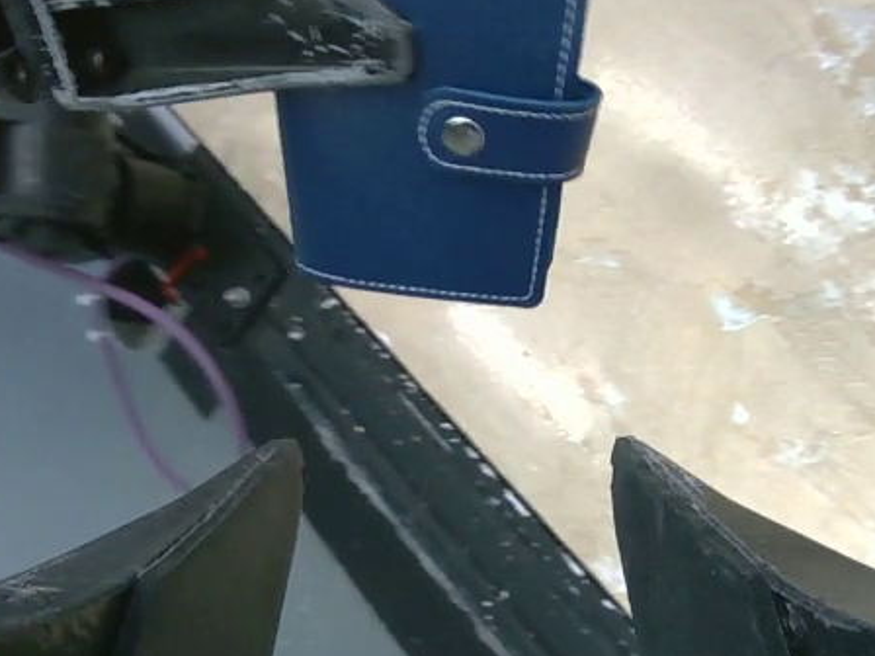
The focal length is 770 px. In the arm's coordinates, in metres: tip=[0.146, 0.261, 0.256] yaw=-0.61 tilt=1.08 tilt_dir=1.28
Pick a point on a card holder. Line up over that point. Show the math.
Card holder: pixel (428, 178)
Where the gripper would land: (723, 455)
Error right in the picture ≈ -0.025 m
Error up in the picture ≈ 0.070 m
Picture right, in the arm's axes = (cos(yaw), sin(yaw)) = (cos(-0.61), sin(-0.61)) = (0.820, -0.573)
Picture up, in the arm's axes = (-sin(yaw), cos(yaw)) = (0.573, 0.820)
Move = error right * picture right + error up * picture up = -0.025 * (0.820, -0.573) + 0.070 * (0.573, 0.820) = (0.020, 0.072) m
Goal = tip + move = (0.146, 0.261) + (0.020, 0.072) = (0.166, 0.333) m
Distance to move = sqrt(0.020^2 + 0.072^2) = 0.075 m
Lined up already (within 0.02 m)? 0.075 >= 0.02, so no
